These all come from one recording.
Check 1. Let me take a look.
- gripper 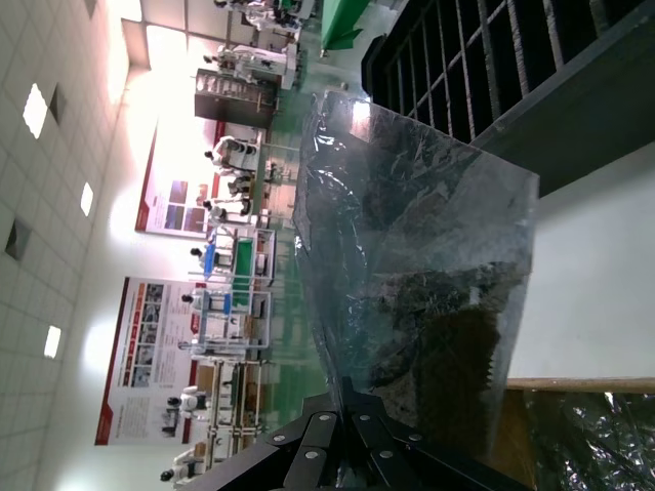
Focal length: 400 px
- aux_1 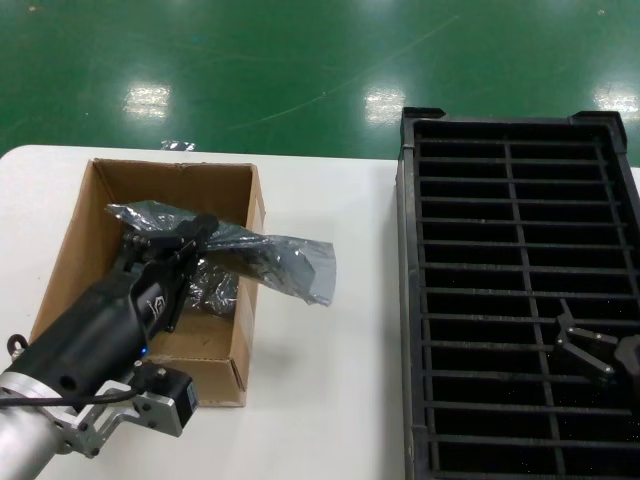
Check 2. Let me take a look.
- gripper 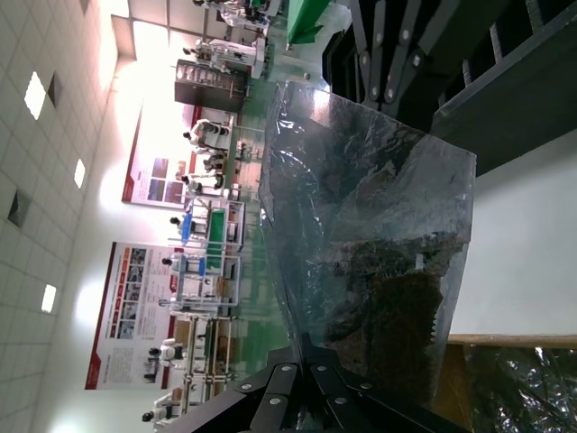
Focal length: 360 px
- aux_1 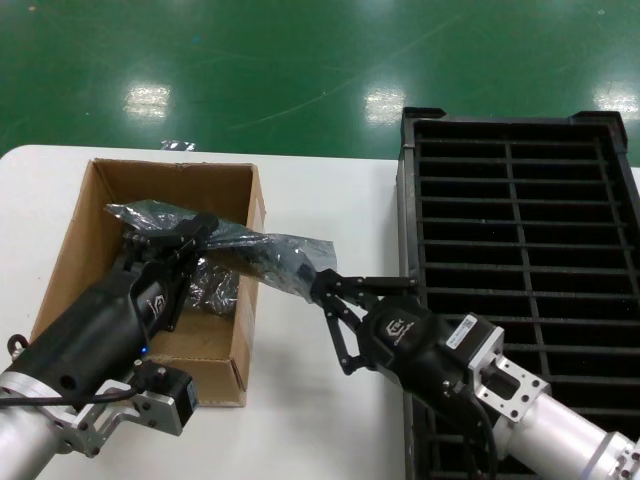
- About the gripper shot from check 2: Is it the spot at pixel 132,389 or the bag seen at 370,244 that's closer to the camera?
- The bag seen at 370,244.
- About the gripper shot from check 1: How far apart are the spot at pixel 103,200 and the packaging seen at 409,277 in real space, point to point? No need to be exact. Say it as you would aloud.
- Seven hundred thirty-three centimetres.
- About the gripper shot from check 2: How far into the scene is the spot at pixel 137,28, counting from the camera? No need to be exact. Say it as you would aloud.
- Six hundred ninety-six centimetres.
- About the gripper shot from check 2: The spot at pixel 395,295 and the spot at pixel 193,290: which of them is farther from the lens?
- The spot at pixel 193,290.
